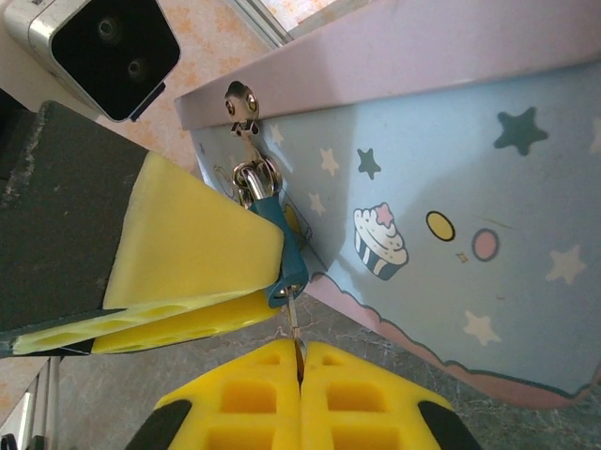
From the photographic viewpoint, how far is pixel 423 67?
0.06 m

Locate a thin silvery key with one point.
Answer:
(292,309)

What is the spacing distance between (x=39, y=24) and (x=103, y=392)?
1.288 feet

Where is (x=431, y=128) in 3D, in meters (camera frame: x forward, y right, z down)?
(0.065, 0.023, -0.017)

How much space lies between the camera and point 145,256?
0.07 m

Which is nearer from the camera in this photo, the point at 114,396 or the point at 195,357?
the point at 195,357

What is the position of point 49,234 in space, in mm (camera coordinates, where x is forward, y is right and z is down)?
(76, -53, 3)

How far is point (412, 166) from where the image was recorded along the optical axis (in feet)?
0.23

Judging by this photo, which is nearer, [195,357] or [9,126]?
[9,126]

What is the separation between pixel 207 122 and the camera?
13.8 centimetres

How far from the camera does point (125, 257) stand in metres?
0.07

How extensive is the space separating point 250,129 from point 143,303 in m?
0.06

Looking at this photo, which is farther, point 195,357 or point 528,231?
point 195,357

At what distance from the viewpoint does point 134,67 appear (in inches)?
5.50

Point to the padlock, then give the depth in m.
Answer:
[292,259], 0.098 m

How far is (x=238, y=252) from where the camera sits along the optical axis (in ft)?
0.28

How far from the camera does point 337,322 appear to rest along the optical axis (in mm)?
213

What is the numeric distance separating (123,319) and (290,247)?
0.04m

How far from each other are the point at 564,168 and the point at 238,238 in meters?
0.06
